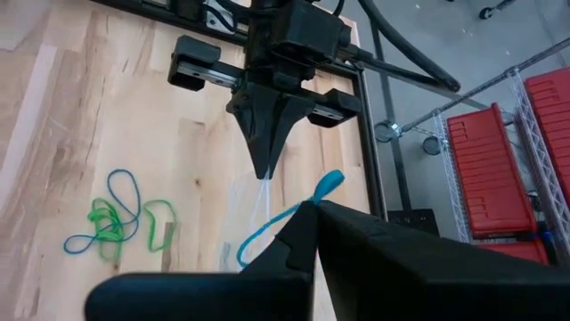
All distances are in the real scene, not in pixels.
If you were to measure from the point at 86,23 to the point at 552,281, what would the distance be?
547 mm

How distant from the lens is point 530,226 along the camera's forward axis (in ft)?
3.497

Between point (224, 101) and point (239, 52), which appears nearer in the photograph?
point (224, 101)

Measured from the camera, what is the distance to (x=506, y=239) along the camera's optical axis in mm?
1159

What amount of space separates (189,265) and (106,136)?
0.664ft

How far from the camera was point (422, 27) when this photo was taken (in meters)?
2.402

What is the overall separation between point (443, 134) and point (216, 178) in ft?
4.327

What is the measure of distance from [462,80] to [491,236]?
5.619 feet

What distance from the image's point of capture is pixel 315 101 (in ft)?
0.941

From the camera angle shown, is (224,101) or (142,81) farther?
(224,101)

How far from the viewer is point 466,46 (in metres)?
2.651

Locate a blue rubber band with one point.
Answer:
[328, 185]

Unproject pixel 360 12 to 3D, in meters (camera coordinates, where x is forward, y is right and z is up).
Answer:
(2.076, 0.536, 1.080)

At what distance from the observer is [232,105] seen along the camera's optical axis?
0.882ft

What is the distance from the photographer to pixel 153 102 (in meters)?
0.425

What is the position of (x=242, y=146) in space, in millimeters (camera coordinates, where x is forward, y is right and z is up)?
(468, -70, 25)

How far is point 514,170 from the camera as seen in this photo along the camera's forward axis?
3.739 ft

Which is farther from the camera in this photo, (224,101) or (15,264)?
(224,101)
